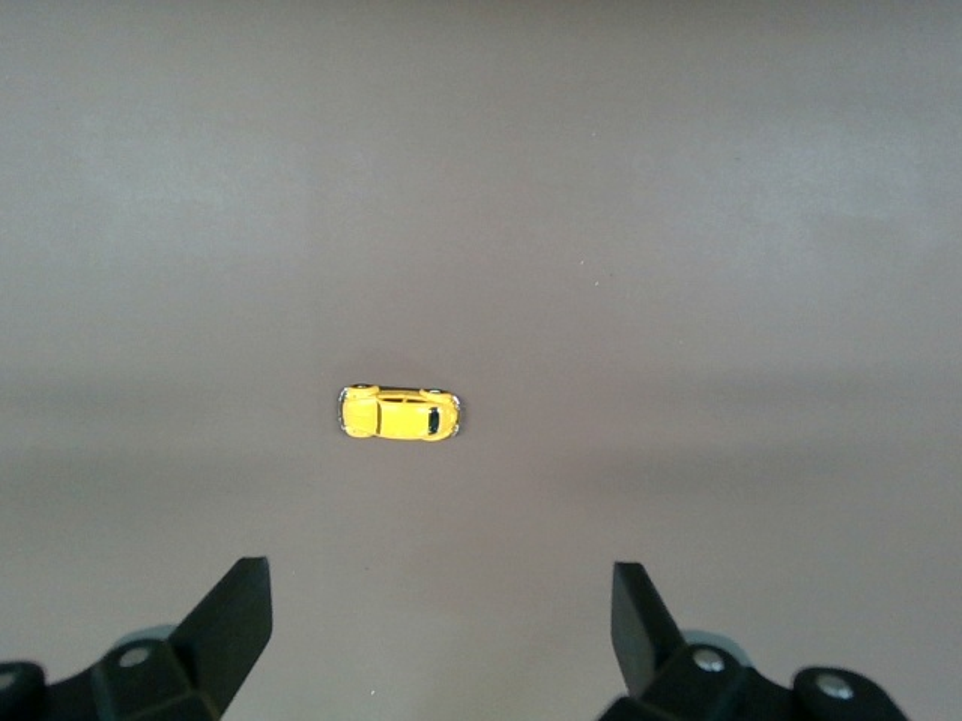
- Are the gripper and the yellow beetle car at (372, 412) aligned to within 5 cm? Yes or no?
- no
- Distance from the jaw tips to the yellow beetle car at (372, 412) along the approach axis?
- Roughly 0.361 m ahead of the tips.
